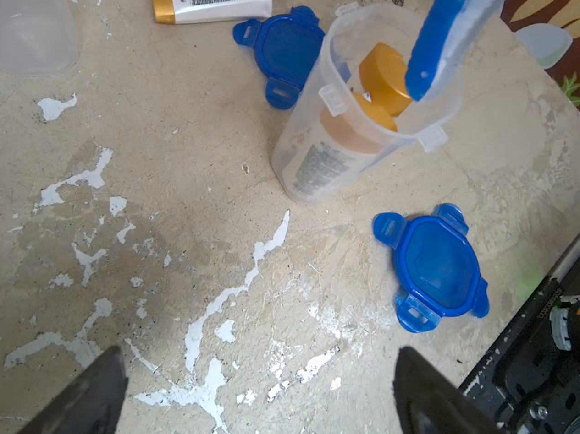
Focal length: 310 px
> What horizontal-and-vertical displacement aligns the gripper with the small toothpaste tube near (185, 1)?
Left by 7.1 cm; up by 10.7 cm.
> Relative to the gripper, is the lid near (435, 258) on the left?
No.
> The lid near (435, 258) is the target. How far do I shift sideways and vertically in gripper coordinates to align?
Right by 16.2 cm; down by 9.3 cm.
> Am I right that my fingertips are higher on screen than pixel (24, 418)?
Yes.
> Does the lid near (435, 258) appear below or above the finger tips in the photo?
Above.
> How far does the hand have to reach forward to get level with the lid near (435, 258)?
16.6 cm.
